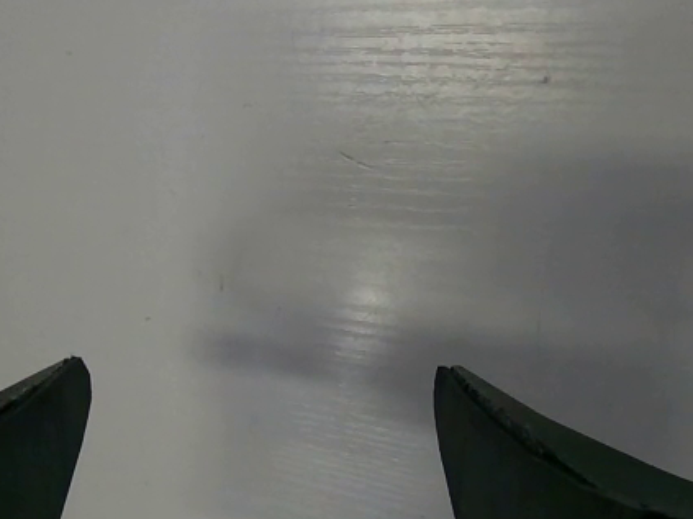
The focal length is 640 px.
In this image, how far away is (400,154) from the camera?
0.179 metres

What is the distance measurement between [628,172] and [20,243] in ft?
0.623

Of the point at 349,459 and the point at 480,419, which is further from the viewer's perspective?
the point at 349,459

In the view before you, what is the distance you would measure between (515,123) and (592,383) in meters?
0.072

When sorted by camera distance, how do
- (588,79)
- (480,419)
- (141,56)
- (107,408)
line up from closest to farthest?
(480,419) < (588,79) < (141,56) < (107,408)

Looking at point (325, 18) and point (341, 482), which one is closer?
point (325, 18)

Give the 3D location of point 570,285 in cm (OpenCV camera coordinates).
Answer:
(5.8, 0.7, 17.4)

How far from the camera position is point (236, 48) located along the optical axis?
0.185 meters

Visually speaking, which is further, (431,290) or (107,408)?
(107,408)

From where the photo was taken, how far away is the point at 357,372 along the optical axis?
19.2 cm

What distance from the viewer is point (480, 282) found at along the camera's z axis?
0.588 feet

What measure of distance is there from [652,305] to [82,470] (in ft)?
0.640

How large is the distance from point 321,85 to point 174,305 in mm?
83

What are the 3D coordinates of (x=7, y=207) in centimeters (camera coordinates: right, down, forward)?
(-11.8, -1.8, 21.4)

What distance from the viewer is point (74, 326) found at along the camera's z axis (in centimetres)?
21.5

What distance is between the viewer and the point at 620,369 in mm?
174

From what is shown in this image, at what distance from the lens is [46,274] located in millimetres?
214

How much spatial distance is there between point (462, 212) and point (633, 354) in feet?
0.189

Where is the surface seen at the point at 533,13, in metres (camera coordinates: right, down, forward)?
(0.045, -0.060, 0.165)

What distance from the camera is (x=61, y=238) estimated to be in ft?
0.689

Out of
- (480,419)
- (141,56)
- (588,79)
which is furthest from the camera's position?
(141,56)

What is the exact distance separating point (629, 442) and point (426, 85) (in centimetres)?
11.0

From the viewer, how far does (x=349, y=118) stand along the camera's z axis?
0.180 meters
